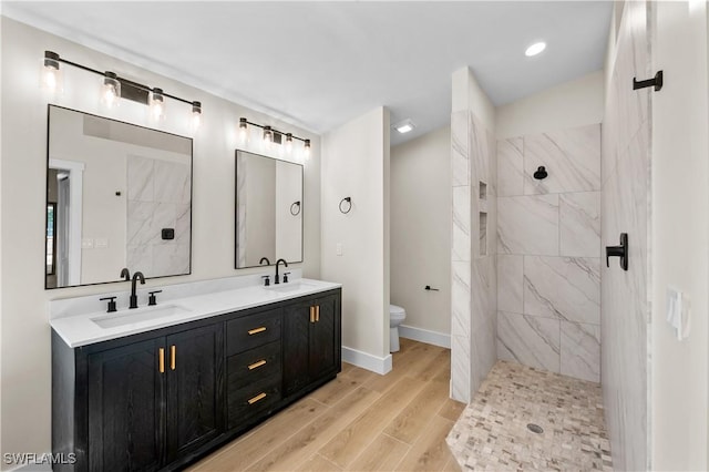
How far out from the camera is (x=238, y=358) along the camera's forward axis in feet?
6.66

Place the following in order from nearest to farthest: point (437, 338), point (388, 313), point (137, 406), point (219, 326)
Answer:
1. point (137, 406)
2. point (219, 326)
3. point (388, 313)
4. point (437, 338)

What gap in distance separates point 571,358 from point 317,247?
2726 millimetres

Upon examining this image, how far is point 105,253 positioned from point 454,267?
2.47m

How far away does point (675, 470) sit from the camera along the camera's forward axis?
0.77 metres

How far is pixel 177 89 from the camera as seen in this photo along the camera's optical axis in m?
2.28

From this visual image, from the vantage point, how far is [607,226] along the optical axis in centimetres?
227

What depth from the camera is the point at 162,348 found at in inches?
65.7

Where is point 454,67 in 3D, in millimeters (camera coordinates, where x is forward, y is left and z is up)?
(2463, -795, 1340)

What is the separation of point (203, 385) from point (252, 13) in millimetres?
2164

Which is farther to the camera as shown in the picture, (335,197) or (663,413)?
(335,197)

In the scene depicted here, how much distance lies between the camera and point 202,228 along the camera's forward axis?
2432 millimetres

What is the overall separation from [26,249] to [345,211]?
2.33 meters

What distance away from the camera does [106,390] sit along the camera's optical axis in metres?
1.48

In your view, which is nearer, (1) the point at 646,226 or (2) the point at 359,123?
(1) the point at 646,226

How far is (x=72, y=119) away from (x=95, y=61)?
15.7 inches

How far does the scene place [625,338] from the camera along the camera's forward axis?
58.6 inches

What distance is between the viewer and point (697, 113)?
2.18 ft

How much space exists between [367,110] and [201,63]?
4.89 ft

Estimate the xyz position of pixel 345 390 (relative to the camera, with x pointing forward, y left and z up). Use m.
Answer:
(2.67, 0.08, -1.33)

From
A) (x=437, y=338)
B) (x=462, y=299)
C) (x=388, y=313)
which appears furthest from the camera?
(x=437, y=338)

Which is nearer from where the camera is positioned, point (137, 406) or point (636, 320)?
point (636, 320)

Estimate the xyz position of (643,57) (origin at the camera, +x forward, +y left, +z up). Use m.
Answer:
(1.11, -1.03, 0.64)
